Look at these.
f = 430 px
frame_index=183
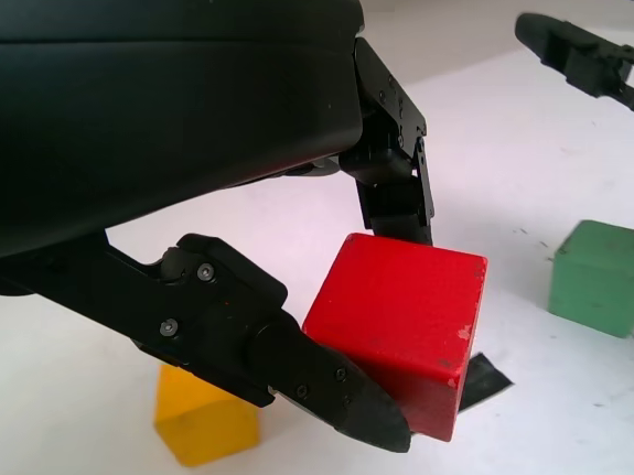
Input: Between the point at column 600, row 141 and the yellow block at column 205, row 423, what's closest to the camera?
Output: The yellow block at column 205, row 423
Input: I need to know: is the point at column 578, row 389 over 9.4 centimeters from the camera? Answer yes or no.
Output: Yes
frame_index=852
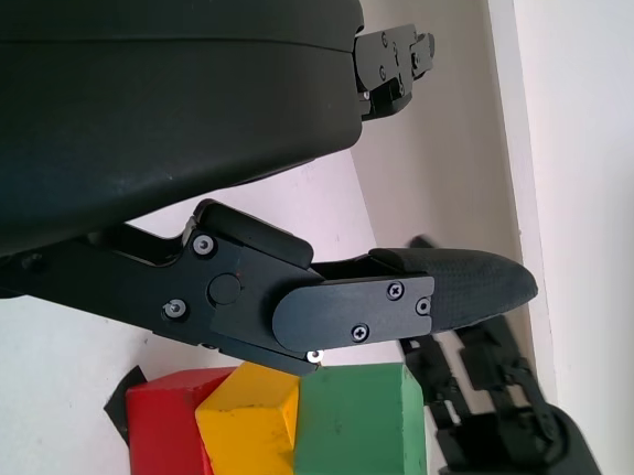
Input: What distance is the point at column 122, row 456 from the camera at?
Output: 20.2 centimeters
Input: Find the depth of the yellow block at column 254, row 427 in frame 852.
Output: 18.3 centimeters
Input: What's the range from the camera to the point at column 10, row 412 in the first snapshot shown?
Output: 29.6 centimeters
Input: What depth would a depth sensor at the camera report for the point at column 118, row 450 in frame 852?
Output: 20.0 centimeters
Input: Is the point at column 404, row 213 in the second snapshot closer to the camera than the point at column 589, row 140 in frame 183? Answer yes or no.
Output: No
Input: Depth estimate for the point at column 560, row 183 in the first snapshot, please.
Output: 35.2 centimeters
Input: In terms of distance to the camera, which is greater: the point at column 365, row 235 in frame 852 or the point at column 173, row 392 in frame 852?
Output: The point at column 365, row 235 in frame 852
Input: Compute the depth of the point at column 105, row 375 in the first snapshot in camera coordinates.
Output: 30.3 centimeters
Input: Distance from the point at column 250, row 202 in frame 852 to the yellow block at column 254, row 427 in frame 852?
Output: 22.9 centimeters
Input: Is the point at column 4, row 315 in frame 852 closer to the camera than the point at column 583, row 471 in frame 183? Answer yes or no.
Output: Yes
